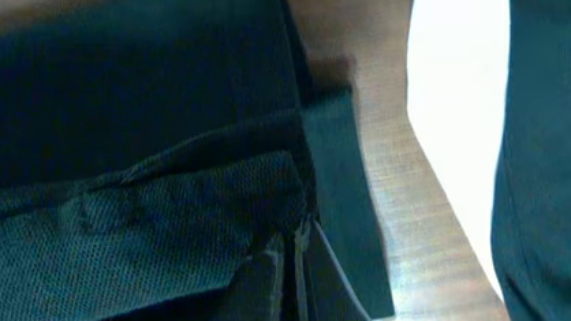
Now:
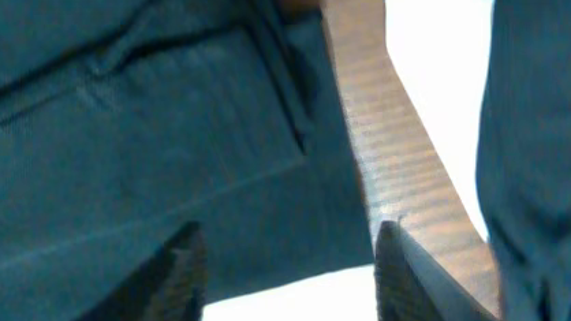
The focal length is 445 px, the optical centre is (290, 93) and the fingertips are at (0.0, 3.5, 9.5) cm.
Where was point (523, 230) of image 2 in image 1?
[538, 290]
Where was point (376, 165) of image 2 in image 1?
[396, 222]
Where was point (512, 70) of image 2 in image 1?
[525, 139]
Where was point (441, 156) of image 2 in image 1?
[459, 215]
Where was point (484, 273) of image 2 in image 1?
out of view
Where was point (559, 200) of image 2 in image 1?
out of view
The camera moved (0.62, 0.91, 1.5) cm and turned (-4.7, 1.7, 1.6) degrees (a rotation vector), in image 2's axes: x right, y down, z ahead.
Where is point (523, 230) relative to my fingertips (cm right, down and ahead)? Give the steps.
Match in image 1: (538, 290)
Lens distortion: small
With the camera's turn undone = (538, 290) rotated by (4.7, -1.7, -1.6) degrees = (518, 239)
Parallax in y = 239 − 230 = 9 px, too small to triangulate
Depth by eye ≈ 17.9 cm
Right of the camera = (x − centre x) × depth ÷ focal length = (523 − 290) × 17.9 ÷ 445 = 9.4 cm
Down from the camera = (y − centre y) × depth ÷ focal length = (230 − 93) × 17.9 ÷ 445 = 5.5 cm
From the fingertips = (right, down, depth) − fingertips = (9.4, 5.5, 17.9) − (0.0, 3.5, 9.5) = (9.4, 2.0, 8.4) cm
Between the fingers? no
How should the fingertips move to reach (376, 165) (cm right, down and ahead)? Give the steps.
Match in image 1: (396, 222)
Lens distortion: small
With the camera's turn undone = (396, 222) rotated by (4.7, -1.7, -1.6) degrees = (383, 180)
Parallax in y = 180 − 165 = 15 px
Pixels from centre = 180 − 93 = 87 px
Depth = (focal length × move down − pixels from centre × move ahead) ÷ parallax = (445 × 0.91 − 87 × 1.5) ÷ 15 = (404.95 − 130.5) ÷ 15 = 274.45 ÷ 15 = 18.3 cm
Right of the camera = (x − centre x) × depth ÷ focal length = (376 − 290) × 18.3 ÷ 445 = 3.5 cm
Down from the camera = (y − centre y) × depth ÷ focal length = (165 − 93) × 18.3 ÷ 445 = 3.0 cm
From the fingertips = (right, down, depth) − fingertips = (3.5, 3.0, 18.3) − (0.0, 3.5, 9.5) = (3.5, -0.5, 8.8) cm
Between the fingers? no
